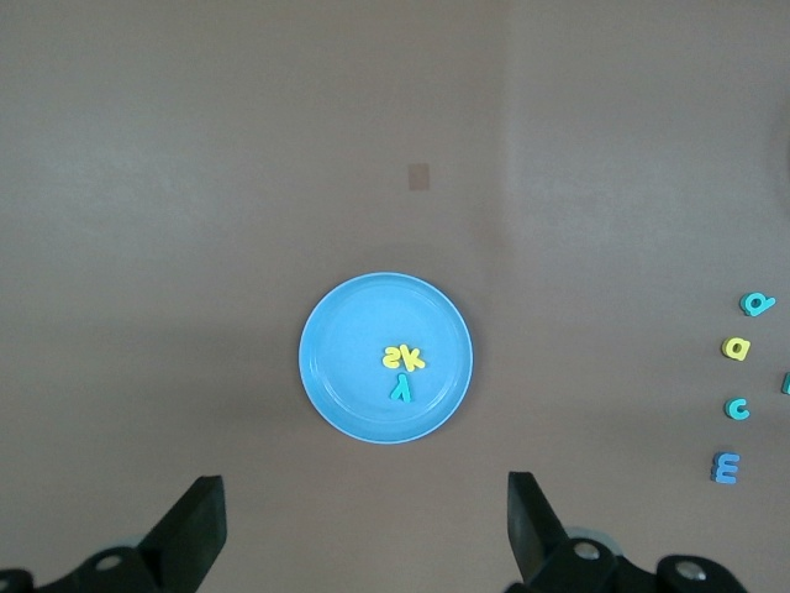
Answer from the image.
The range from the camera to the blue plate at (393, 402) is 56.7 cm.
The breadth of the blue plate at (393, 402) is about 19.8 cm.
